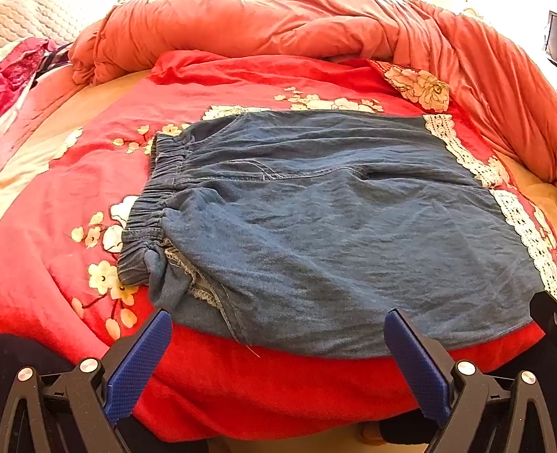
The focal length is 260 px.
Q1. How far off is the spot at x=465, y=137 from whoever took this picture?
A1. 43.0 centimeters.

Q2. Find the depth of the spot at x=130, y=389.
A2. 6.4 centimeters.

Q3. How far back from the lens is the spot at x=464, y=385?
A3. 5.2 centimeters.

Q4. How far from the spot at x=303, y=90 is the spot at x=152, y=194?
A4. 40.4 centimeters.

Q5. Pick the nearer of the spot at x=303, y=90 and the spot at x=348, y=237.
A5. The spot at x=348, y=237.

Q6. depth of the spot at x=311, y=122
A6. 36.6 centimeters.

Q7. Estimate the camera's range to the spot at x=152, y=194.
A7. 21.6 centimeters.

